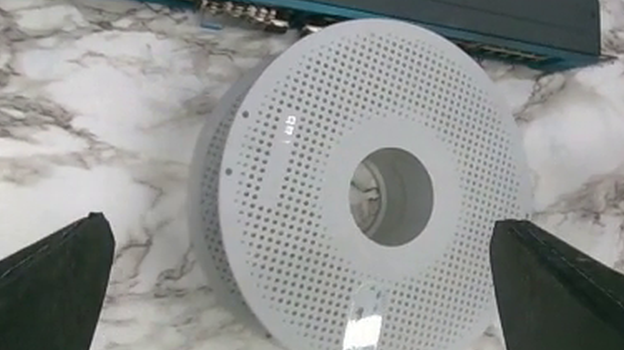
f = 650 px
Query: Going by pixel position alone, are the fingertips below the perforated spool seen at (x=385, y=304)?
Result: no
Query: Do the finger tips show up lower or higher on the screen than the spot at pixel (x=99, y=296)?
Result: higher
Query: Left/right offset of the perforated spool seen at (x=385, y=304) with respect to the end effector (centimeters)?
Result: right: 3.5 centimeters
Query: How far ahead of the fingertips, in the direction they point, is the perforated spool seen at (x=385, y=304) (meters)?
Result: 0.083 meters
